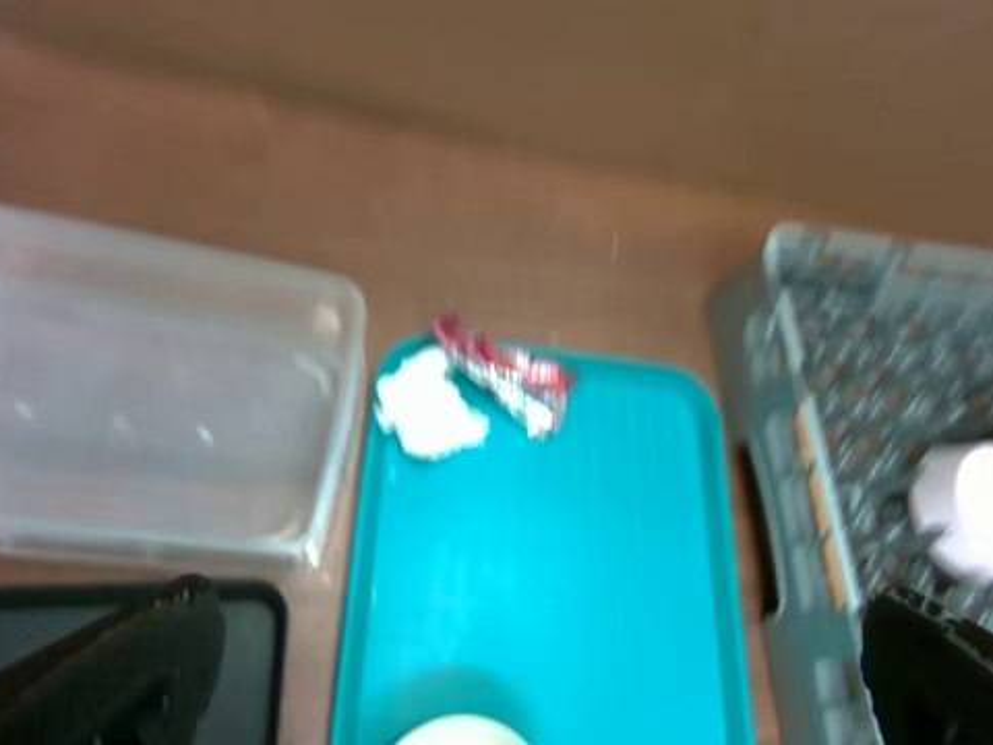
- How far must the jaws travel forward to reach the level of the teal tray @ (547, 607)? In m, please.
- 0.308 meters.
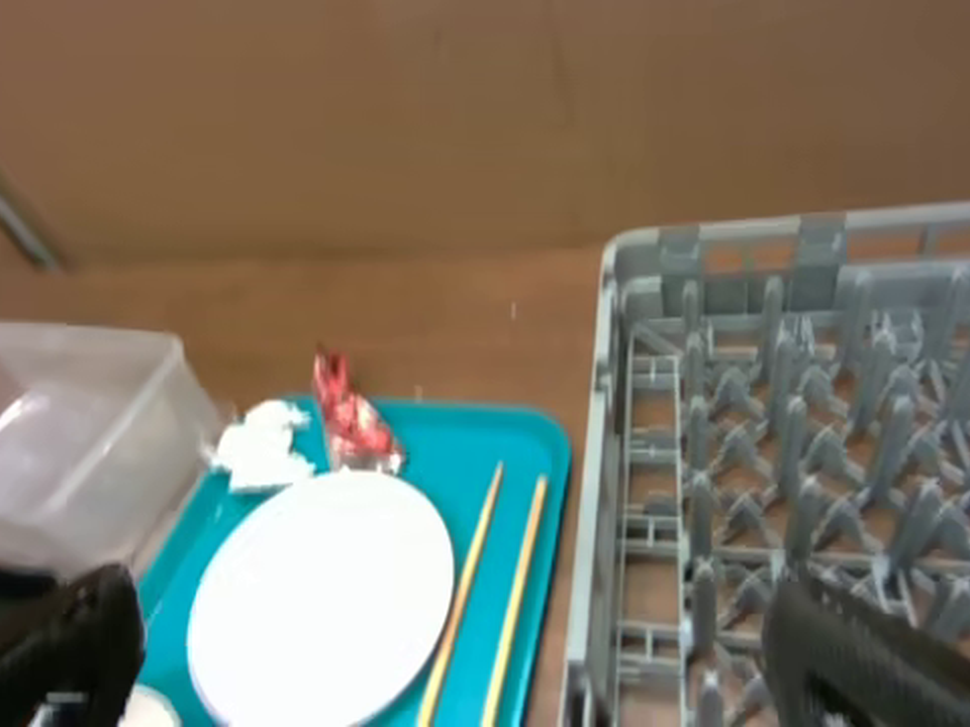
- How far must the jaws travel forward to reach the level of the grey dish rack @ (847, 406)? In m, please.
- 0.327 meters.
